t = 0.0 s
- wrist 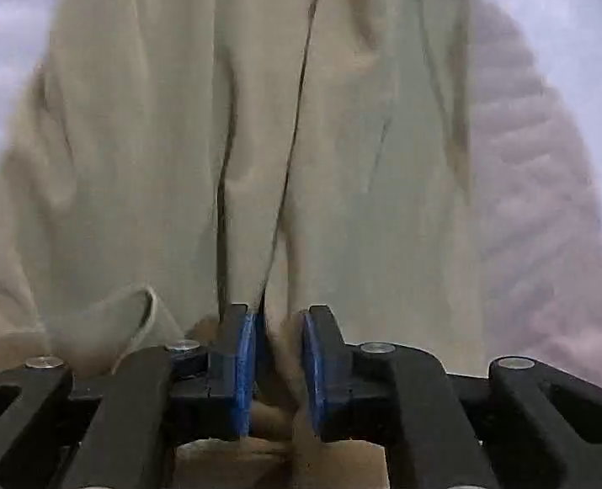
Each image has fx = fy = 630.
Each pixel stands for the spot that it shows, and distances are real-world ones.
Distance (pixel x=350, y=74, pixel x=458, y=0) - 11.0 centimeters.
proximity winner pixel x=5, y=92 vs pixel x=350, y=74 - Pixel x=5, y=92.
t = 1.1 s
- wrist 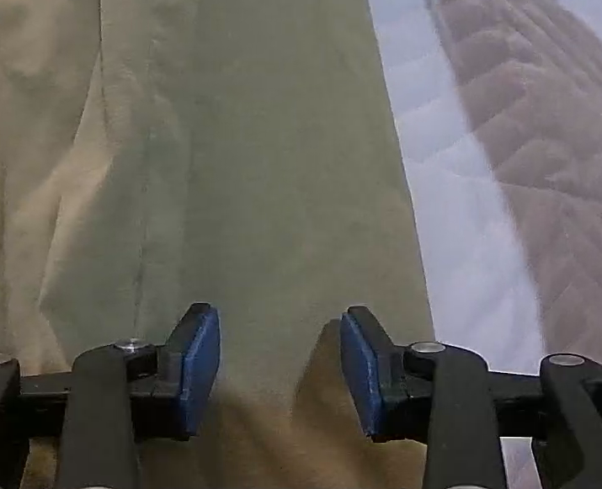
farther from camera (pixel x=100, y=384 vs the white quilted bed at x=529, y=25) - The white quilted bed at x=529, y=25.
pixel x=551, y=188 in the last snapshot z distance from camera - 25.6 centimeters.
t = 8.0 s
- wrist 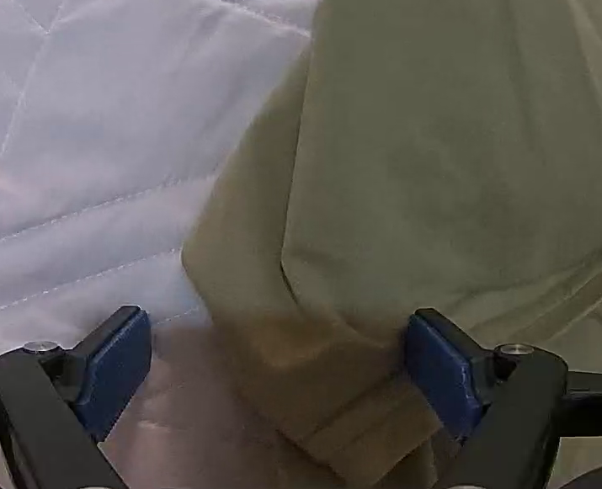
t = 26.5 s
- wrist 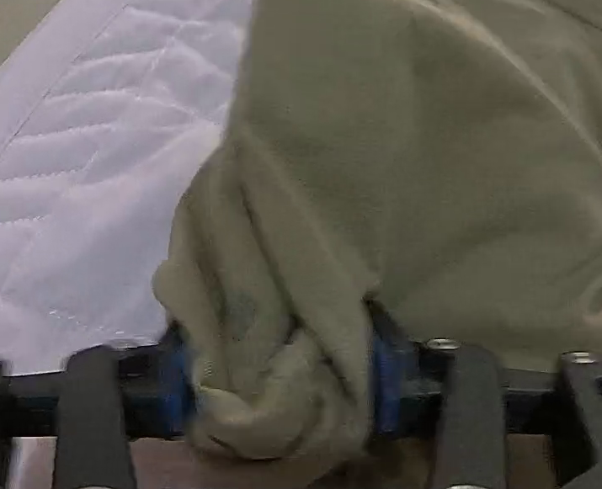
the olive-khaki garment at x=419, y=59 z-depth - 14.0 centimeters.
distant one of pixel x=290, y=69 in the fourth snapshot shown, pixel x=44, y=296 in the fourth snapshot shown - Pixel x=44, y=296 in the fourth snapshot shown.
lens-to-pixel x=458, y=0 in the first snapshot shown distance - 30.1 centimeters.
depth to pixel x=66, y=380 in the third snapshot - 9.8 centimeters.
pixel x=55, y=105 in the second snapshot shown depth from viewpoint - 15.7 centimeters.
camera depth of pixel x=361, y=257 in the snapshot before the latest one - 14.9 centimeters.
